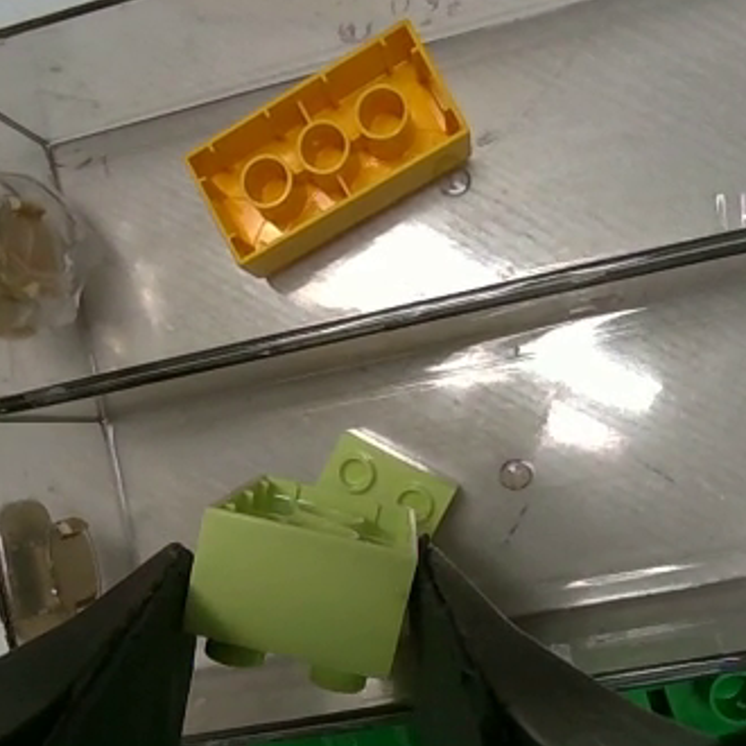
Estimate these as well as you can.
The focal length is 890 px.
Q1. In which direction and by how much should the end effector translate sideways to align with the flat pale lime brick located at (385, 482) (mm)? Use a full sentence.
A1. The left/right gap between the gripper fingers and the flat pale lime brick located at (385, 482) measures 17 millimeters to the right.

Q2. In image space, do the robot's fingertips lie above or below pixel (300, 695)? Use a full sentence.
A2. In the picture, the robot's fingertips are above pixel (300, 695).

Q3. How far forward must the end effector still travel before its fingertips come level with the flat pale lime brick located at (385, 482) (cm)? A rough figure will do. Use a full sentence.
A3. The forward offset of the flat pale lime brick located at (385, 482) from the gripper's fingertips along the gripper's pointing direction is 5 centimeters.

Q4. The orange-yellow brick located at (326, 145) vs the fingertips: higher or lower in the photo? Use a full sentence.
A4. In the photo, the orange-yellow brick located at (326, 145) appears higher than the fingertips.

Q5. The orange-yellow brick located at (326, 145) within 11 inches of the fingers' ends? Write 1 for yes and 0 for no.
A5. 1

